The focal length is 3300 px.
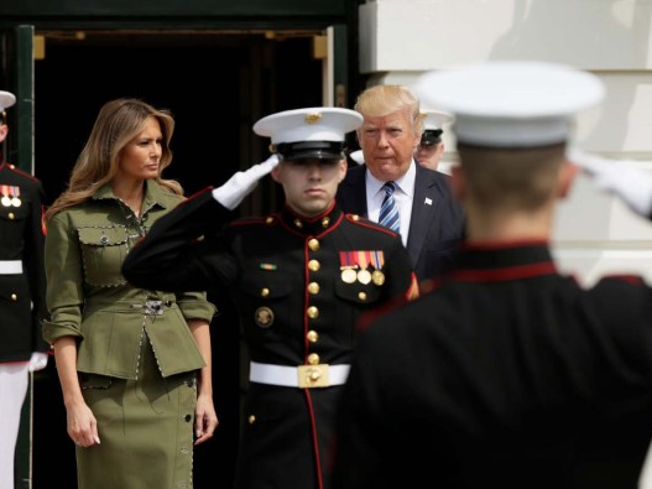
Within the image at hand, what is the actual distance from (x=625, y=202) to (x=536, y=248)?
99cm

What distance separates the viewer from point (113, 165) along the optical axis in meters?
11.2

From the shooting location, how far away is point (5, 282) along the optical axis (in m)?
13.0

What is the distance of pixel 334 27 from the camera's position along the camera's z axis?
14.6 meters

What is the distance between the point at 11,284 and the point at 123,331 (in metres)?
2.09

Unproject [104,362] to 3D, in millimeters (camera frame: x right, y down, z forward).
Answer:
(-738, 392, 10995)

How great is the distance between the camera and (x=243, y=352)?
792 inches

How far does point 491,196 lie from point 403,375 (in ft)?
0.97

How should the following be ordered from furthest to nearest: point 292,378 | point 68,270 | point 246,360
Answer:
point 246,360
point 68,270
point 292,378

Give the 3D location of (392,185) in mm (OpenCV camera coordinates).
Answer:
(236, -210, 11681)

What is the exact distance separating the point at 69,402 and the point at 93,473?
0.96 ft

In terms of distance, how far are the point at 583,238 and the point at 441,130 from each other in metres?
0.94

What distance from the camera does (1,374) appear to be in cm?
1300

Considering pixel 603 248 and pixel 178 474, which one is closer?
pixel 178 474

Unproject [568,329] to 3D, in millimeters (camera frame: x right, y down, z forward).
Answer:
(356, 125, 4854)

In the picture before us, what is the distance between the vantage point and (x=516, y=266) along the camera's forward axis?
4.97m

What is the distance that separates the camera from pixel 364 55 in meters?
15.0

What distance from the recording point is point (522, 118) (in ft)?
16.1

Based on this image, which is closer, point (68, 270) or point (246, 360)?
point (68, 270)

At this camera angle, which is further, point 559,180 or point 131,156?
point 131,156

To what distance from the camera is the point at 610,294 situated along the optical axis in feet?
16.3

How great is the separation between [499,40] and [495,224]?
9760mm

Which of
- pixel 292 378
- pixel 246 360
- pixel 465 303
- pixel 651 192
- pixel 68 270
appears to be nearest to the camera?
pixel 465 303
